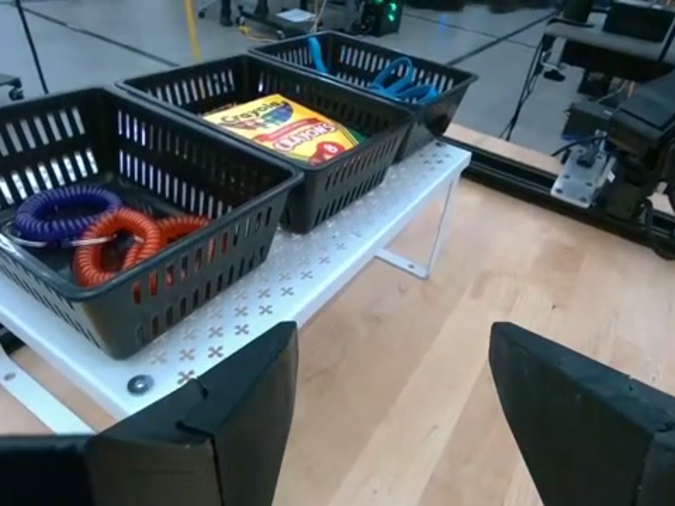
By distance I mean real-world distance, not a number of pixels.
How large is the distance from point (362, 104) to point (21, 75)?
3.36m

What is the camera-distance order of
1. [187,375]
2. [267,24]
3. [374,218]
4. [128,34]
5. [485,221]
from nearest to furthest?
[187,375]
[374,218]
[485,221]
[128,34]
[267,24]

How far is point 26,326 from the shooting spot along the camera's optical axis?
19.1 cm

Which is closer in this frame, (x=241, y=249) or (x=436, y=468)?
(x=241, y=249)

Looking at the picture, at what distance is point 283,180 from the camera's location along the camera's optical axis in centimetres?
21.5

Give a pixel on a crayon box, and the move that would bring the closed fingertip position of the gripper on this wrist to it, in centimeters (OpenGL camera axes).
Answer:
[280,125], offset (-5.0, 10.1, -18.3)

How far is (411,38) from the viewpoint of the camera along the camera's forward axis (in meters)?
4.40

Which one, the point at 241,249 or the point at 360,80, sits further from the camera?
the point at 360,80

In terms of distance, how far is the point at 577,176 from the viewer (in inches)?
24.29

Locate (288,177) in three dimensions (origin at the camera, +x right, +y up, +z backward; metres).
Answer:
(-0.022, 0.035, -0.212)

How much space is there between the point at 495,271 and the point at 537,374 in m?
0.41

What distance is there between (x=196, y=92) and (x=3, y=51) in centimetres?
379.2

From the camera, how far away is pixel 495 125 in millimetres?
2951

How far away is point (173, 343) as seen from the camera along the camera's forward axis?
19.1 centimetres

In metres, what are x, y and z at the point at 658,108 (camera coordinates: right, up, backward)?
(0.352, 0.158, -0.483)

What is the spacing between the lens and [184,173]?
0.826 ft

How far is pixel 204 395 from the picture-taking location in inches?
2.72

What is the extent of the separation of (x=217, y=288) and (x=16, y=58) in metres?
3.78
